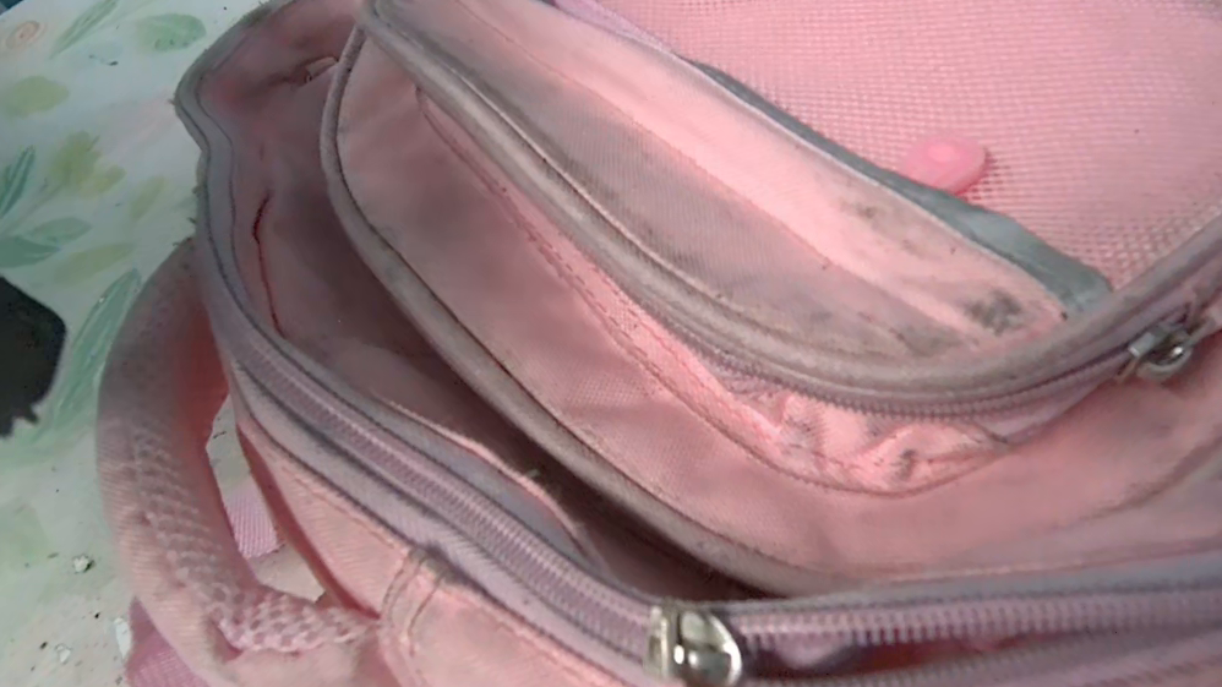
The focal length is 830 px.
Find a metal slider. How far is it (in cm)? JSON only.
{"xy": [698, 653], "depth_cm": 9.9}
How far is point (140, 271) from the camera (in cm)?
31.8
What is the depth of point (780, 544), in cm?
13.0
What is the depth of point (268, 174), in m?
0.199
